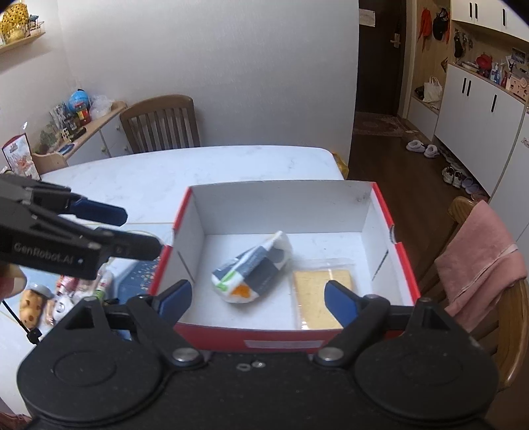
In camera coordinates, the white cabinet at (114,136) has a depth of 1099 mm.
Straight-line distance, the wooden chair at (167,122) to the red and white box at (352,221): 1217 mm.
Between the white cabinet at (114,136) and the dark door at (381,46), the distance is 2817 mm.
